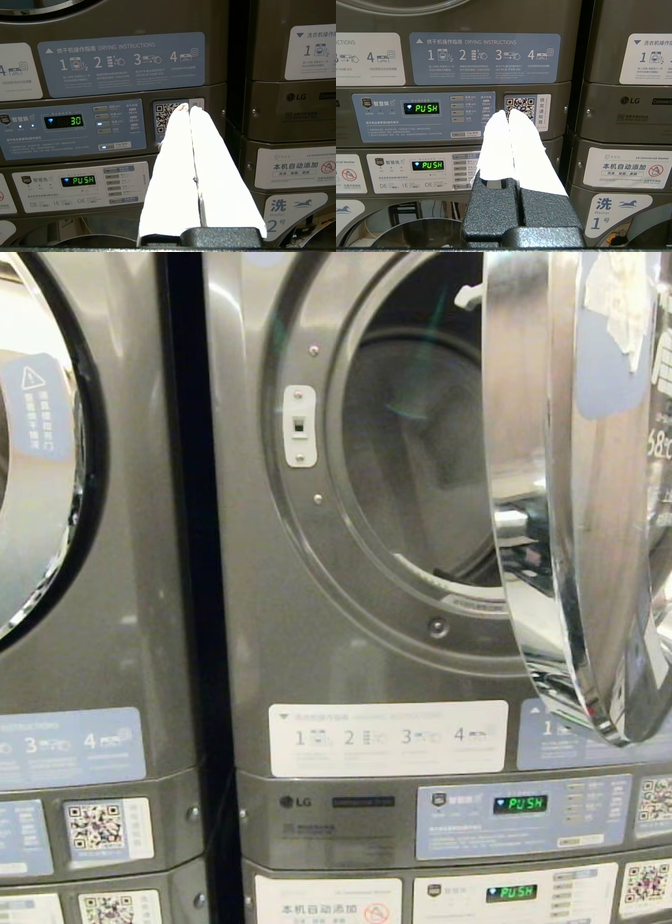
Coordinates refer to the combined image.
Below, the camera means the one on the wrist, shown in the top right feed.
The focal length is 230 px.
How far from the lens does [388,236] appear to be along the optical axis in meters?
0.583

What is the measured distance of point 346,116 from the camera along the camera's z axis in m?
0.437

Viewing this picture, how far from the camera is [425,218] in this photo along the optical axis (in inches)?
22.66

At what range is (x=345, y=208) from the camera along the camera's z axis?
0.523 m

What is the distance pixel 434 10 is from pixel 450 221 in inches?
19.46

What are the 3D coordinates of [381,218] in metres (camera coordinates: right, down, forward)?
(-0.311, 0.235, 0.554)

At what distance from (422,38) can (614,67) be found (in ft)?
1.228

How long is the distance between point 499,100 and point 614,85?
237 mm

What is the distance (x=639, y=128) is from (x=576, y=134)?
129 millimetres

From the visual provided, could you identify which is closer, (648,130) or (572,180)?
(648,130)

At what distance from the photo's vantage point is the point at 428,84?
0.435 m

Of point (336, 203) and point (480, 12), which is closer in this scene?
point (480, 12)

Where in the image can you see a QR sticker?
[521, 106]

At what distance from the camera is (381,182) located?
19.79 inches

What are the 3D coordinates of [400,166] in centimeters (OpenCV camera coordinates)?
(-23.2, 9.0, 49.3)

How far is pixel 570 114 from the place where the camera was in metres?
0.567

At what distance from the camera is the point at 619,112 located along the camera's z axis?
501 millimetres

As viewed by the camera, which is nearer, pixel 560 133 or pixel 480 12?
pixel 480 12
